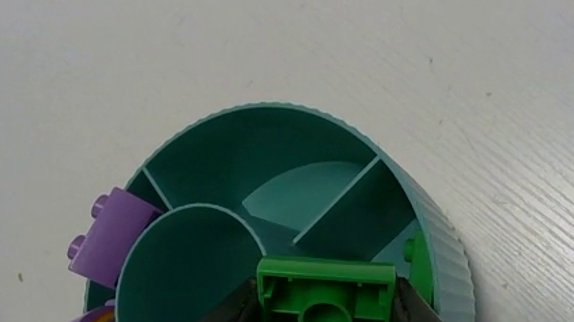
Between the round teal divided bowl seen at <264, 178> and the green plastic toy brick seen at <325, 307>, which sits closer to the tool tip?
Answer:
green plastic toy brick
